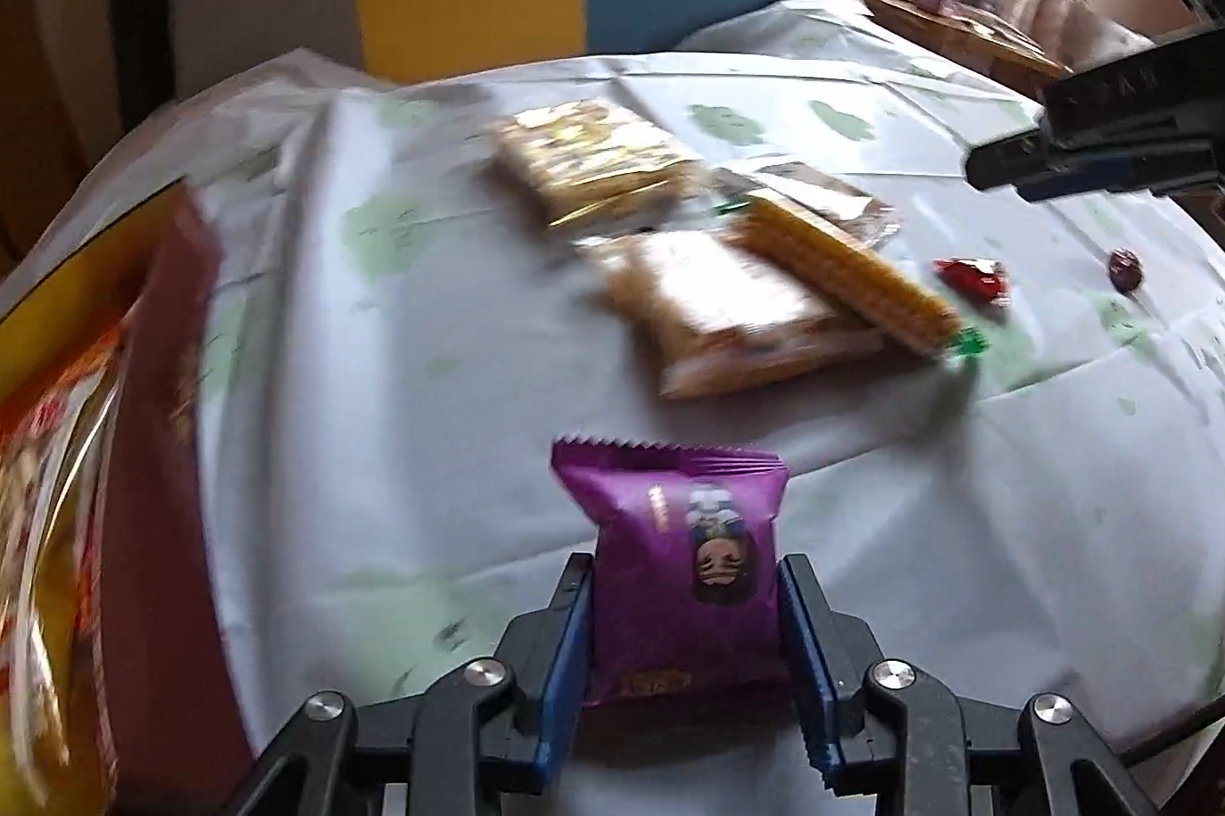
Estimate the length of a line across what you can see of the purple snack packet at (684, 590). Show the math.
Actual size ≈ 5.2 cm
Opposite edges: (666, 445), (697, 688)
Size in the image = √((697 − 666)² + (688 − 445)²) = 245 px
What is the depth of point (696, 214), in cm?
23.8
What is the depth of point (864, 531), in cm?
14.8
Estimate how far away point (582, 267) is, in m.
0.205
